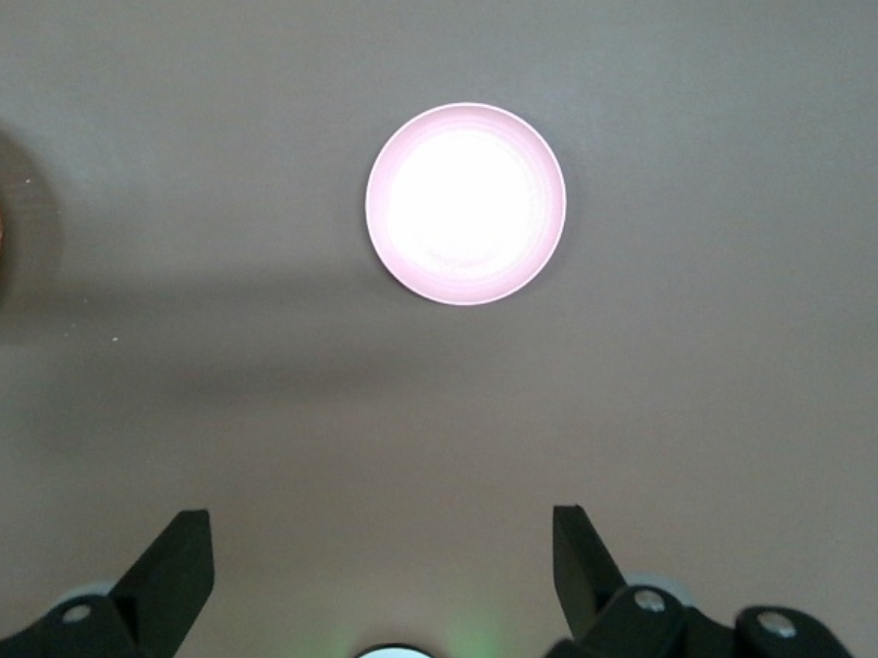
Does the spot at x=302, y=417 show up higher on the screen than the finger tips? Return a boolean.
true
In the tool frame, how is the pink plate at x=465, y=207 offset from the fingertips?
right: 6.0 cm / up: 11.0 cm / forward: 43.2 cm
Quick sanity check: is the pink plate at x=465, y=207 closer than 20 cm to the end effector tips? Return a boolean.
false
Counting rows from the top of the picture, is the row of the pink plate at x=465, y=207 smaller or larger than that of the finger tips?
smaller
